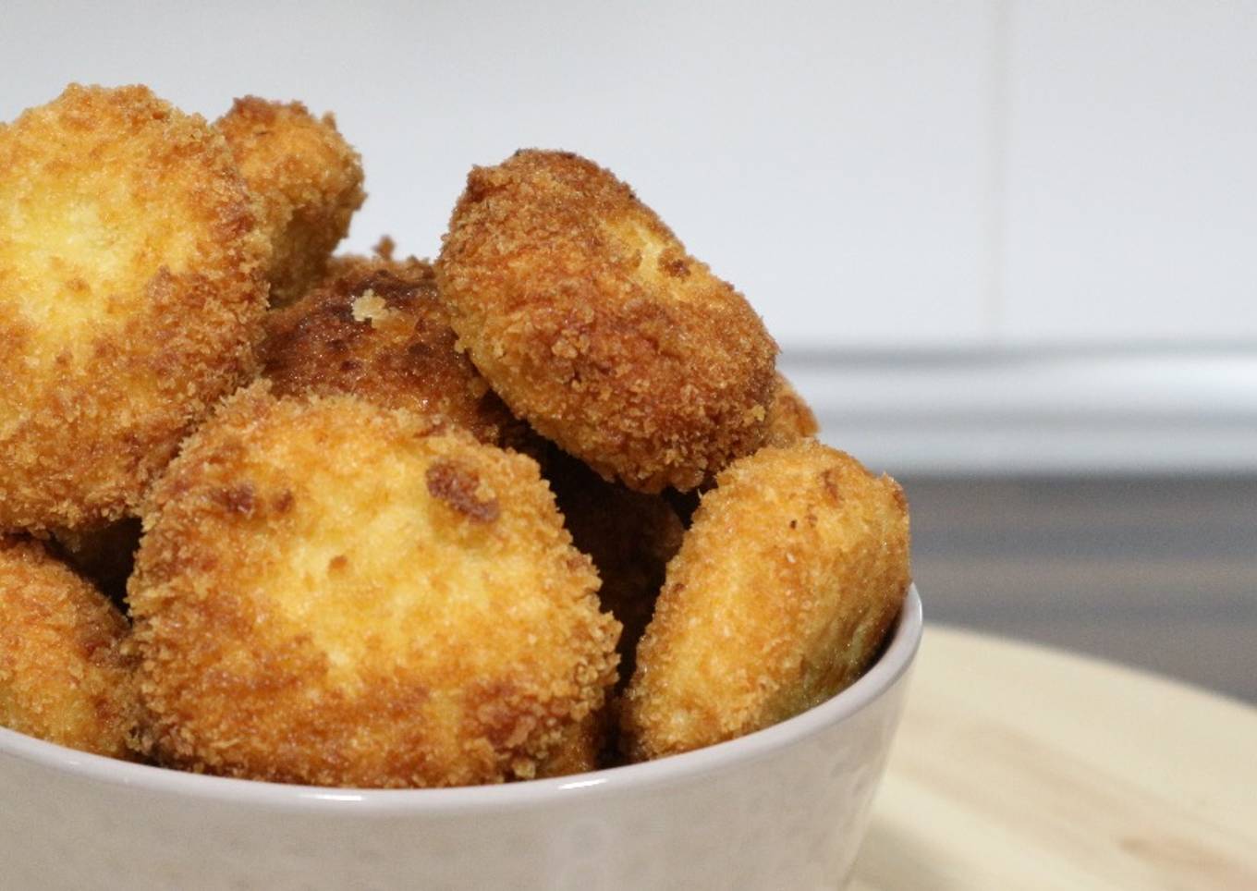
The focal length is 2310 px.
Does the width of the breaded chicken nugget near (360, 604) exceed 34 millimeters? yes
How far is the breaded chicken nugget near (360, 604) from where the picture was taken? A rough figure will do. 23 centimeters or so.
